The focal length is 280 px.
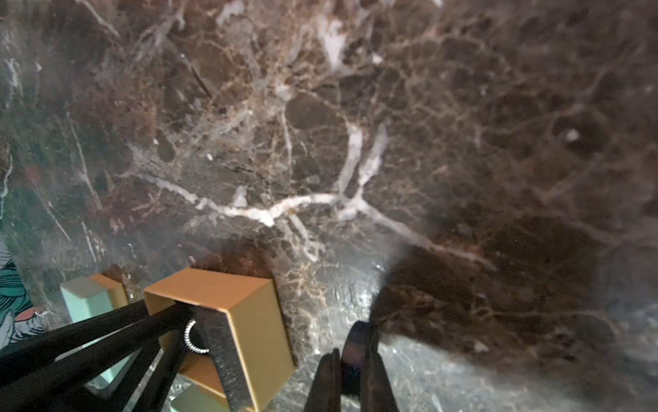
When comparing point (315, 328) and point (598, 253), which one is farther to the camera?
point (315, 328)

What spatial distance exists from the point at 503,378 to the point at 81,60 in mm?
268

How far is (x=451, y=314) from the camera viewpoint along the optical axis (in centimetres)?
8.8

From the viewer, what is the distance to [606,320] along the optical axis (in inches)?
2.58

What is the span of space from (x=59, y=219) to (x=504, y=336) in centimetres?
39.6

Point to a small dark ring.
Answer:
(357, 348)

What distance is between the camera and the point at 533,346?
3.03 inches

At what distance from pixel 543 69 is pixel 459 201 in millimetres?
35

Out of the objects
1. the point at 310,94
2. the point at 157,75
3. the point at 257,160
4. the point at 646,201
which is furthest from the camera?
the point at 157,75

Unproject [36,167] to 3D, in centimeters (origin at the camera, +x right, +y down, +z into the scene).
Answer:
(-28.9, -3.6, 29.7)

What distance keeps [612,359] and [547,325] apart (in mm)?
15

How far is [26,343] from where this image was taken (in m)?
0.15

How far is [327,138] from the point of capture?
0.322 feet

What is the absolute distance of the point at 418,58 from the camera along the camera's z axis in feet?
0.25

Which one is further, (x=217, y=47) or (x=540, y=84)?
(x=217, y=47)

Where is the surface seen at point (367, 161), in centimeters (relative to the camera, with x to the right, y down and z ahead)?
(1.3, -1.3, 9.2)

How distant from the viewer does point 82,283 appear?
0.25 m

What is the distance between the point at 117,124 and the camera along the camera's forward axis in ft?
0.59
